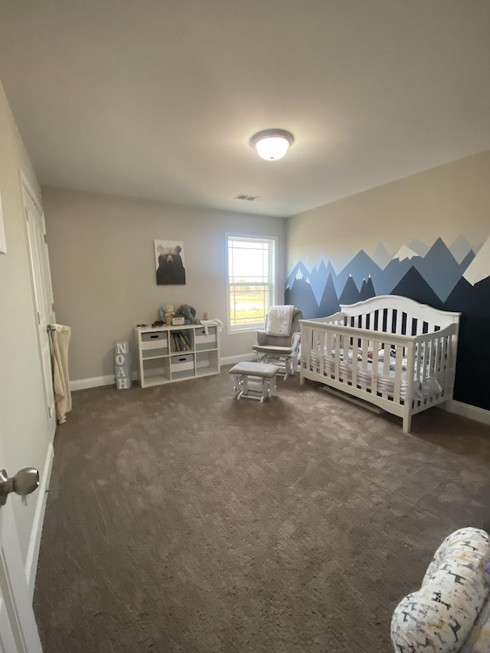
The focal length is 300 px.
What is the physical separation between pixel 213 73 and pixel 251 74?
0.63 feet

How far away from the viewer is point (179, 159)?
2622 millimetres

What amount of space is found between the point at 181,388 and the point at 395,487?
250 cm

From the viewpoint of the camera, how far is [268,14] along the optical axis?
1234 mm

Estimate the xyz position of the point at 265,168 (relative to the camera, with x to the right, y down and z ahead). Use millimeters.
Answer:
(190, -1477, 2842)

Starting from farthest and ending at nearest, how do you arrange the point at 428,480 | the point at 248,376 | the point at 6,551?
1. the point at 248,376
2. the point at 428,480
3. the point at 6,551

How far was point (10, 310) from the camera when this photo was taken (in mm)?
1441

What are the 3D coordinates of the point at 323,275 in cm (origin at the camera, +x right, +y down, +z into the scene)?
(112, -72, 435)

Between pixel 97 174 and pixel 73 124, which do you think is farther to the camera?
pixel 97 174

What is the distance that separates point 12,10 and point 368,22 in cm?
144

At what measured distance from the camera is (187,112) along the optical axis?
75.0 inches

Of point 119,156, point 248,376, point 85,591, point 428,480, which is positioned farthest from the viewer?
point 248,376

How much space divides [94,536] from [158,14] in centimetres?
242

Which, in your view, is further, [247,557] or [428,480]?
[428,480]

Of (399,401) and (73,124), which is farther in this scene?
(399,401)

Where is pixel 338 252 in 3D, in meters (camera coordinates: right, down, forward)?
(1.25, -0.99, 4.08)

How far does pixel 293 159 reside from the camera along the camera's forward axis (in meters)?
2.64

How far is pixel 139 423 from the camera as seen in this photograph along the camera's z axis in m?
2.81

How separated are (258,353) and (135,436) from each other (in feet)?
6.99

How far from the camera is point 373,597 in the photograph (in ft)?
4.16

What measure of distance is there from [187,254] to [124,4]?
10.1 ft

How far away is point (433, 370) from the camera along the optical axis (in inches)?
109

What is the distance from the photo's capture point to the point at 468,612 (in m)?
0.84
